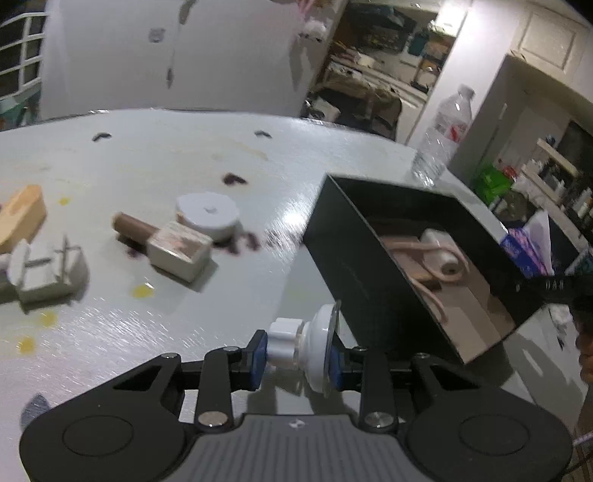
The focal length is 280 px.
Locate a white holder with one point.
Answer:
[45, 273]

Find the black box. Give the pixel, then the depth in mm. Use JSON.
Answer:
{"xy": [357, 260], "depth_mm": 190}

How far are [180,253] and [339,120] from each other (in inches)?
43.99

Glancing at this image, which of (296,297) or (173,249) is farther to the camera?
(296,297)

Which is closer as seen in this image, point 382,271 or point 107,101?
point 382,271

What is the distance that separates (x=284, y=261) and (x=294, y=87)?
1.06 meters

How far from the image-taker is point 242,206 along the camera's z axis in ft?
0.89

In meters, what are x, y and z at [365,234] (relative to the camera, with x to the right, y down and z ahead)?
(0.045, -0.004, 0.181)

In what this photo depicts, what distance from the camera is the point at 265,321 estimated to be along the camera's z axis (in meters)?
0.18

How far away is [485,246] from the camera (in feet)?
0.88

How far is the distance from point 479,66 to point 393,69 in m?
1.40

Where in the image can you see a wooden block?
[19,217]

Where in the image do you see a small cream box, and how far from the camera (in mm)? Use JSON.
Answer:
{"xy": [180, 251], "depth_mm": 179}

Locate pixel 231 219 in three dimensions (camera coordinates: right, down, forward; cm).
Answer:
(-5.3, -1.8, 22.7)

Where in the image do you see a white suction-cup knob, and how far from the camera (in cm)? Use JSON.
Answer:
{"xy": [306, 345], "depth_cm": 12.5}

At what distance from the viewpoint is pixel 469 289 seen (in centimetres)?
28.3

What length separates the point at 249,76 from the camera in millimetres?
964

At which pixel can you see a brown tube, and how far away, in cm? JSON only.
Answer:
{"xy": [132, 226], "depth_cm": 18.8}

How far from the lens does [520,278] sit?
0.23 meters

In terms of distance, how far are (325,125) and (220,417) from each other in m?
0.60

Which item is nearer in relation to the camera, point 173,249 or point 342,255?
point 173,249

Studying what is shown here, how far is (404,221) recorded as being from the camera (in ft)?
0.98

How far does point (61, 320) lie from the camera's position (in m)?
0.13
